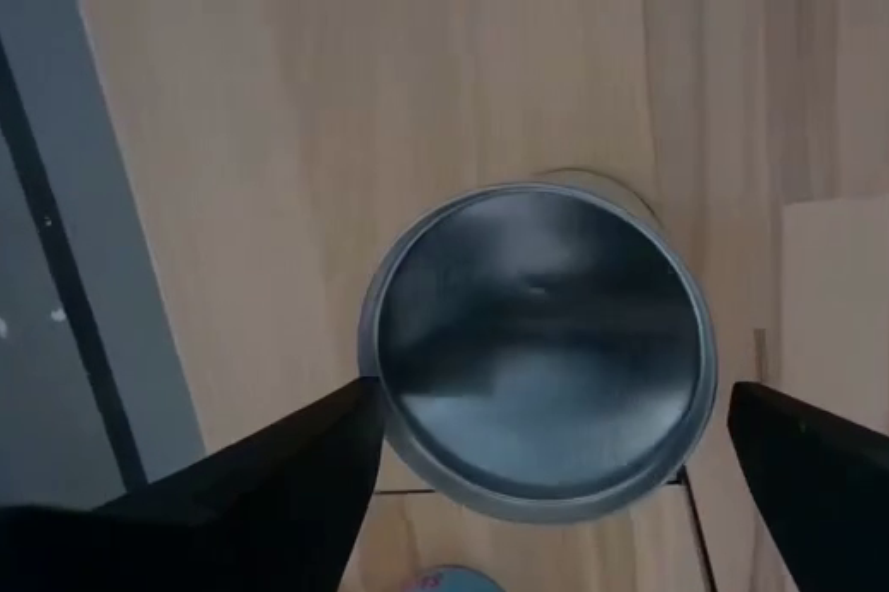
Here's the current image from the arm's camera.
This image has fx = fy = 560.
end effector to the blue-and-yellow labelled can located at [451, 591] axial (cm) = 11.8
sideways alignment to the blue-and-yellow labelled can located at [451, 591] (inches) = left: 1.8
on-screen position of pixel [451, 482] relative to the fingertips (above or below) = below
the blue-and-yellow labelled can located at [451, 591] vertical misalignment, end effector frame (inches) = down: 6.8
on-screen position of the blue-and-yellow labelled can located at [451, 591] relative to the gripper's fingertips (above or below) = below
